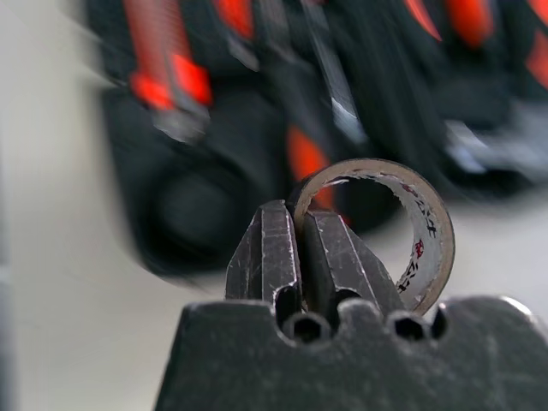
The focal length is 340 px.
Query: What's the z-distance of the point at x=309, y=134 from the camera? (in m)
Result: 0.170 metres
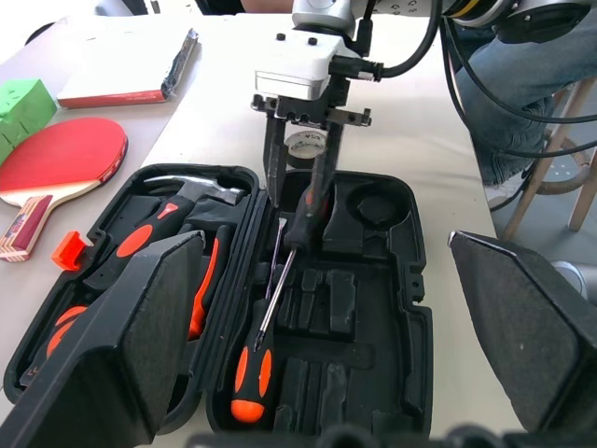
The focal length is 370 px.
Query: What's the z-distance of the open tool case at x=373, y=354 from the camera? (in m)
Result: 0.259 metres
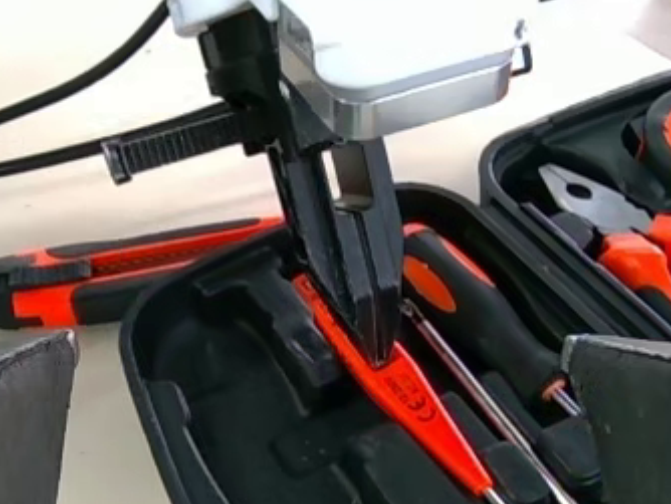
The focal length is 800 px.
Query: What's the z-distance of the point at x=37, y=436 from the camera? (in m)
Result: 0.083 metres
